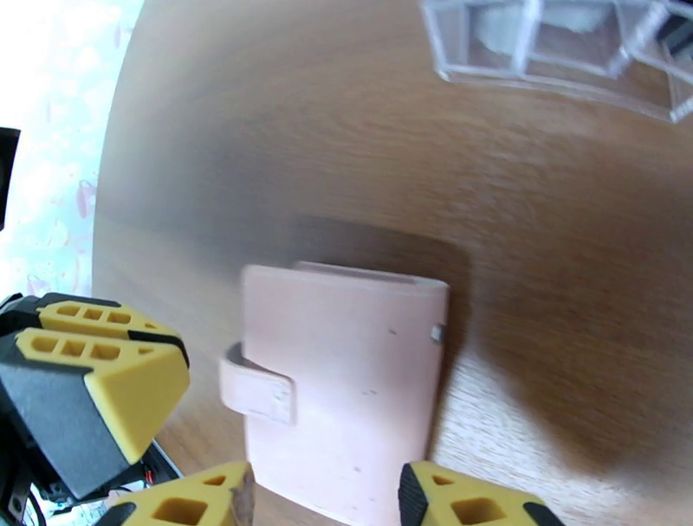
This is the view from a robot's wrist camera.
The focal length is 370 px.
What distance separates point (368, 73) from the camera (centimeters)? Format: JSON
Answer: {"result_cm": 13.8}
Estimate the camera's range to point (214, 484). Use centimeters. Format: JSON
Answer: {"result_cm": 7.3}
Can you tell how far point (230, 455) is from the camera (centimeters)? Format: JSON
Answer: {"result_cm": 23.0}
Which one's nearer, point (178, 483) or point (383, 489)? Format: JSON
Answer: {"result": "point (178, 483)"}
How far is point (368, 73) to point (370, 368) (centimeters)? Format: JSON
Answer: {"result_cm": 12.1}
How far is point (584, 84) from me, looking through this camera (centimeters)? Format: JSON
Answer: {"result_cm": 8.4}
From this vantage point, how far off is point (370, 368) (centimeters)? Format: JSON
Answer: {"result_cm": 12.1}
